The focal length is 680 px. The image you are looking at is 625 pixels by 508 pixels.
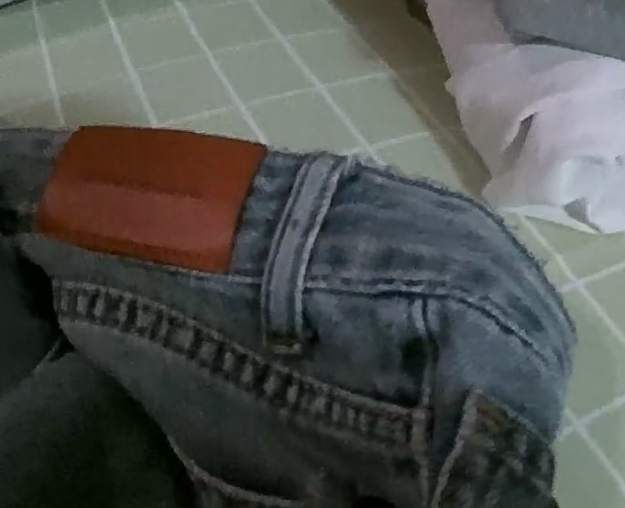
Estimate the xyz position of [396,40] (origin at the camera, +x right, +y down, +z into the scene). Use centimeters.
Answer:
(3.9, -11.0, 33.7)

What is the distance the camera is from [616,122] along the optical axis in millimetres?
223

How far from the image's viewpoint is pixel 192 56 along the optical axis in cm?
31.6

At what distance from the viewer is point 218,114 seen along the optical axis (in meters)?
0.286

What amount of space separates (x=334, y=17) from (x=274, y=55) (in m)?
0.050

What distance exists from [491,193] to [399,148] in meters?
0.044

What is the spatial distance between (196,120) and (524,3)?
0.140 m

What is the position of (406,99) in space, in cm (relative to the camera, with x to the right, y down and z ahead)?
(4.0, -7.0, 30.2)

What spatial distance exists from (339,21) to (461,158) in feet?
0.393

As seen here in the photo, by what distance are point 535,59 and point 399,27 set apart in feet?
0.434

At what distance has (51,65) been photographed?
30.9 cm

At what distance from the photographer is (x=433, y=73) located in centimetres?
31.8

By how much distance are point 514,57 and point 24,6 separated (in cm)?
27.4

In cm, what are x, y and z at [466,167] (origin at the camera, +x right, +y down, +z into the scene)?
(6.2, -3.6, 27.3)

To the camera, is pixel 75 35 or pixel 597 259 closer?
pixel 597 259

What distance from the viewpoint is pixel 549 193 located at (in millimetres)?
238

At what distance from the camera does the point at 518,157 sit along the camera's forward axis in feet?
0.800

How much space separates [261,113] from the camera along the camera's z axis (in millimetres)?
288

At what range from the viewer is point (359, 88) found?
305mm
